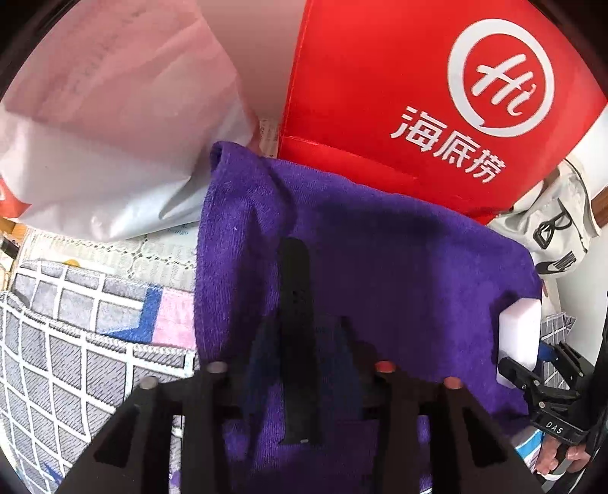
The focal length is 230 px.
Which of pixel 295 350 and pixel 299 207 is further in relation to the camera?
pixel 299 207

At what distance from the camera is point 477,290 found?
0.183 m

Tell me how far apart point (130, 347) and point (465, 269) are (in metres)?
0.284

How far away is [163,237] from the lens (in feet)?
0.474

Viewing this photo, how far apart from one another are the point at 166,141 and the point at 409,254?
0.603ft

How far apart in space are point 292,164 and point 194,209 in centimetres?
7.0

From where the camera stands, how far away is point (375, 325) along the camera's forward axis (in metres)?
0.151

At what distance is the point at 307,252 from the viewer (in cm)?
15.0

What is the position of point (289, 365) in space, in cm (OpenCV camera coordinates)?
(-0.5, 5.3, 11.4)

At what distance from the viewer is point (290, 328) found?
0.124m

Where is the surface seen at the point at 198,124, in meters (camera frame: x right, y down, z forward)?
(-0.051, -0.070, 0.095)

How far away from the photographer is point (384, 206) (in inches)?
6.28

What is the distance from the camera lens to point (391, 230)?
0.564 ft

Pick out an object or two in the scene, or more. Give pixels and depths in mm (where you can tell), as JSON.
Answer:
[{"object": "red paper bag", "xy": [418, 95], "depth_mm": 90}, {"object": "black strap", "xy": [295, 281], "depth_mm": 138}, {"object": "white plastic bag", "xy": [95, 133]}, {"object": "purple towel", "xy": [399, 266], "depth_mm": 171}]

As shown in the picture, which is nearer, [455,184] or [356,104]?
[356,104]

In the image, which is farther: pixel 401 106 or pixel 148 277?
pixel 148 277

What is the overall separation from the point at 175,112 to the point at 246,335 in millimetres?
114

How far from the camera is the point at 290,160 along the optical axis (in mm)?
154
